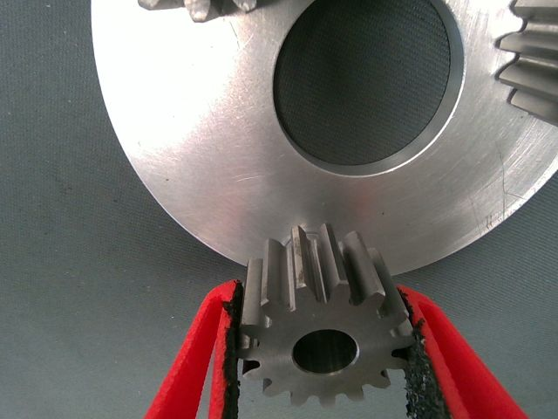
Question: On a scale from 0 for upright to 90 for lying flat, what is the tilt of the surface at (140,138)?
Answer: about 90 deg

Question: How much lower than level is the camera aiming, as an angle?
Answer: about 59 deg

